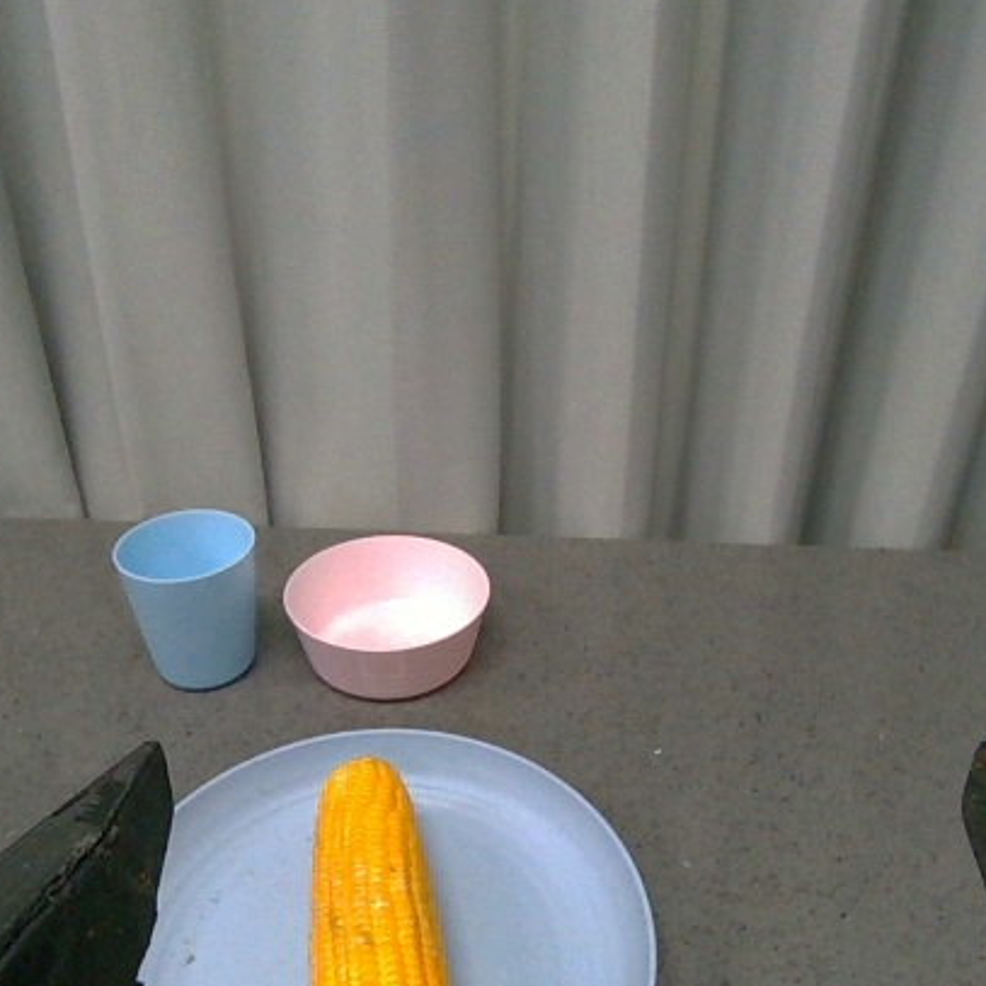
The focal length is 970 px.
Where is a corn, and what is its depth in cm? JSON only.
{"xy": [376, 938], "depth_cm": 35.3}
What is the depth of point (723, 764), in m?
0.502
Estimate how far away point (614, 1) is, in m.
0.535
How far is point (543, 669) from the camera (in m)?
0.574
